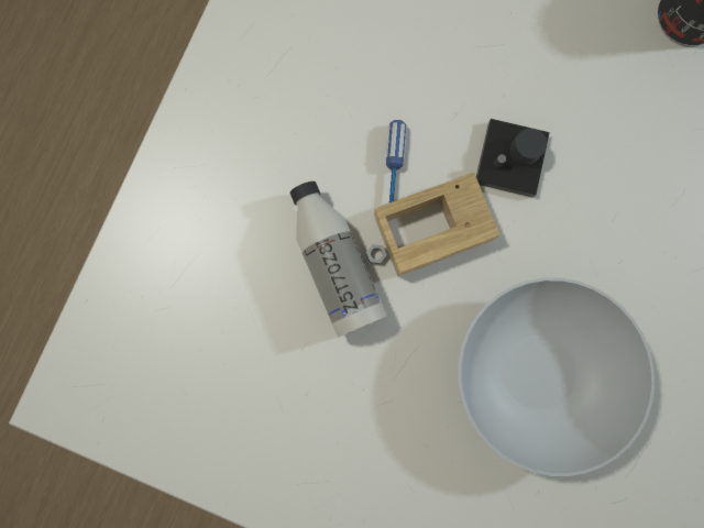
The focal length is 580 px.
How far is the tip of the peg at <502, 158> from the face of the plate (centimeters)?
2
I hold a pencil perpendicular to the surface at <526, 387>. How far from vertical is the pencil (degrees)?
0
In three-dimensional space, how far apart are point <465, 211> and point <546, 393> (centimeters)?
21
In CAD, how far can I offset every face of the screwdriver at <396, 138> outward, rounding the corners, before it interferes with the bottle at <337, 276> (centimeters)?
5
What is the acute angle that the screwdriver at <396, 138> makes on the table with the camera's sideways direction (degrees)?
85
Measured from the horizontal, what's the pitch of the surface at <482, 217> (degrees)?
0
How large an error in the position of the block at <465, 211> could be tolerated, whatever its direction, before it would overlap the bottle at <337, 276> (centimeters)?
3
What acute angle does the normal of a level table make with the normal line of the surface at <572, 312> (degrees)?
43
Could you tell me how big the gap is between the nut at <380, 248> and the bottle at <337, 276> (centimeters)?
1
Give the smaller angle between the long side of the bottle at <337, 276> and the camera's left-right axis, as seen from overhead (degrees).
67
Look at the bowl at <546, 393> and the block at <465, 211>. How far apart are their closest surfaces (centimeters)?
6
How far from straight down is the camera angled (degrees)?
7
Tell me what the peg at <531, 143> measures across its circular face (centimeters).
3
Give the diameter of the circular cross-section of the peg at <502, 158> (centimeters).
1
